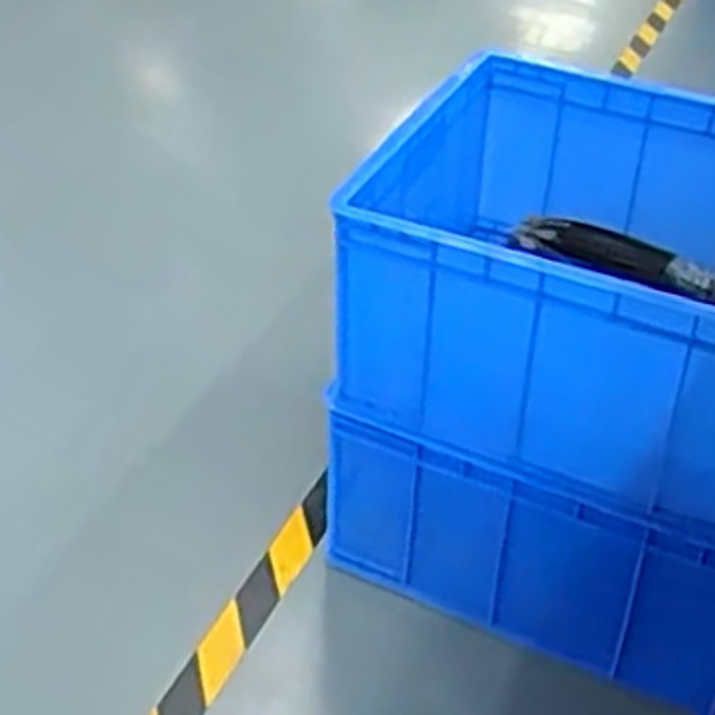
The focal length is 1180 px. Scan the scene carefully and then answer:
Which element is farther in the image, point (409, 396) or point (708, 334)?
point (409, 396)

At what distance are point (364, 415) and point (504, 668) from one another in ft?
0.92

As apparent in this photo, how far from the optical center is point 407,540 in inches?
48.28

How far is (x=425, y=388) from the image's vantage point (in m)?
1.10

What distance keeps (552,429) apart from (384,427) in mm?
162

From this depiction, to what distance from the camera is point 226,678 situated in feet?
3.90

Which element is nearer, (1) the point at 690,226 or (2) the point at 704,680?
(2) the point at 704,680

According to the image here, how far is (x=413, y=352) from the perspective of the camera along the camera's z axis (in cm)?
108.4

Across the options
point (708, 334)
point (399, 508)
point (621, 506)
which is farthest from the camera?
point (399, 508)

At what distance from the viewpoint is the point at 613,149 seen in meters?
1.28

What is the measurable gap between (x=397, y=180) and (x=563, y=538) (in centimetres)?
40.3

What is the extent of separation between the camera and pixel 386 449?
3.806ft

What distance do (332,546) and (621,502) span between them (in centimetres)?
34.1

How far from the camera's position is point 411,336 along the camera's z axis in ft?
3.53

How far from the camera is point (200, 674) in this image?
118.3cm

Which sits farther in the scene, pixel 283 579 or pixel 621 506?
pixel 283 579

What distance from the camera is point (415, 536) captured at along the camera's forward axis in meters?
1.22

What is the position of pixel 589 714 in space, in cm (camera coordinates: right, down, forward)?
(21.4, 32.7, 114.4)

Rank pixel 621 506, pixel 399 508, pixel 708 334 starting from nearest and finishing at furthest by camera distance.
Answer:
pixel 708 334 → pixel 621 506 → pixel 399 508

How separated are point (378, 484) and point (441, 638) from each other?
0.17m

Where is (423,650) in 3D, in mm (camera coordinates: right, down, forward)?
(65, 289, 1214)

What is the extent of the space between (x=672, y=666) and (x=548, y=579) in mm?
135

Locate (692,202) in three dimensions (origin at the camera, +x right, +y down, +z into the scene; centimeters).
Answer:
(35.7, -16.6, 126.0)
